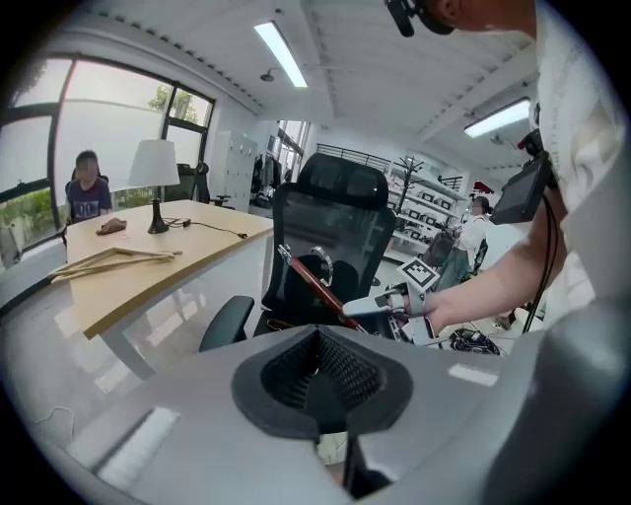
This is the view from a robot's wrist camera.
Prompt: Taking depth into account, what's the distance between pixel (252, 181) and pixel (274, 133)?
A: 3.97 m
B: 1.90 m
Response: B: 1.90 m

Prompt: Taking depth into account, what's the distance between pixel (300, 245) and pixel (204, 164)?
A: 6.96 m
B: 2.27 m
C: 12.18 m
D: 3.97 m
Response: B: 2.27 m

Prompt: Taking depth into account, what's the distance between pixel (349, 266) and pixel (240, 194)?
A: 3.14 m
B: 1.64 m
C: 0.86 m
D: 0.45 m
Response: A: 3.14 m

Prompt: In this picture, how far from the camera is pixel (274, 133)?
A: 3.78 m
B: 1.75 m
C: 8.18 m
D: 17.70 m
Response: A: 3.78 m

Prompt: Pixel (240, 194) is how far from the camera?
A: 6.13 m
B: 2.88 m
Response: B: 2.88 m

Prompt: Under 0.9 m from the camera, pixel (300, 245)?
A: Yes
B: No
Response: A: Yes

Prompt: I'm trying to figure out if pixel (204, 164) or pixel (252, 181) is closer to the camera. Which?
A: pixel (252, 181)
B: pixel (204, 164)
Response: B: pixel (204, 164)

